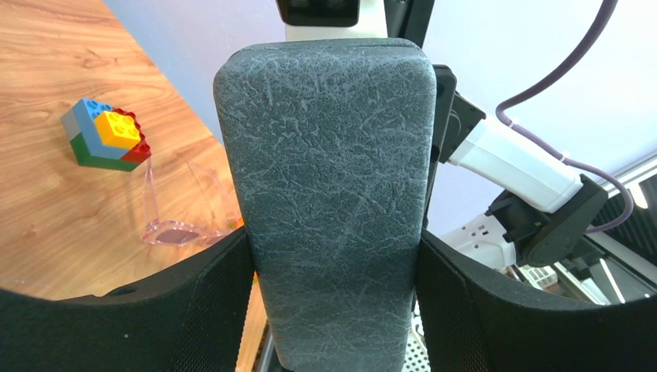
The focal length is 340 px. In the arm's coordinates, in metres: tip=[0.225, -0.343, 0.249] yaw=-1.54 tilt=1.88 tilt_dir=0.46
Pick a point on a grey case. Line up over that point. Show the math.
Grey case: at (327, 102)
Where the gripper would land: below the picture
Gap right in the picture ≈ -0.047 m
Gap up in the picture ≈ -0.040 m (measured parallel to the ground, though from here the point appears above the landing spot)
Picture right, in the arm's axes = (cos(yaw), sin(yaw)) = (cos(-1.54), sin(-1.54)) = (0.031, -1.000)
Picture up, in the arm's axes = (-sin(yaw), cos(yaw)) = (1.000, 0.031)
Move = gap right × picture right + gap up × picture up = -0.047 × (0.031, -1.000) + (-0.040) × (1.000, 0.031) = (-0.041, 0.046) m
Target = tip + move = (0.225, -0.343) + (-0.041, 0.046) = (0.184, -0.297) m
Distance to move = √((-0.041)² + 0.046²) = 0.062 m
Lined up already (within 0.02 m)? 0.062 ≥ 0.02, so no
